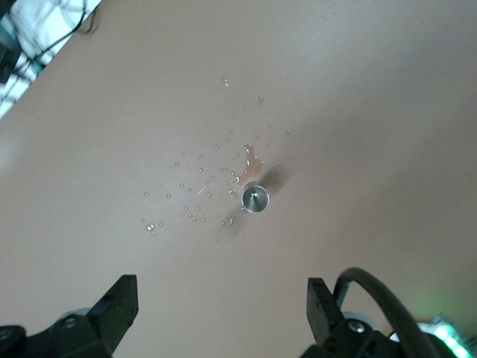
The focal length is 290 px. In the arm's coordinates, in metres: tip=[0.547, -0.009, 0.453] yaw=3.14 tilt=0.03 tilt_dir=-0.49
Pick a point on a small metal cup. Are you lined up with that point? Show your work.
Small metal cup: pixel (256, 198)
Spot straight below the gripper: (242, 195)
Error right in the picture ~ 0.027 m
Error up in the picture ~ 0.007 m
Picture right, in the arm's axes = (cos(yaw), sin(yaw)) = (cos(3.14), sin(3.14)) = (-1.000, 0.002)
Picture up, in the arm's axes = (-sin(yaw), cos(yaw)) = (-0.002, -1.000)
Move = error right * picture right + error up * picture up = 0.027 * (-1.000, 0.002) + 0.007 * (-0.002, -1.000) = (-0.027, -0.007) m
New position = tip + move = (0.547, -0.009) + (-0.027, -0.007) = (0.520, -0.016) m
Distance to move = sqrt((-0.027)**2 + (-0.007)**2) = 0.028 m
Lined up (within 0.02 m)? 0.028 >= 0.02, so no
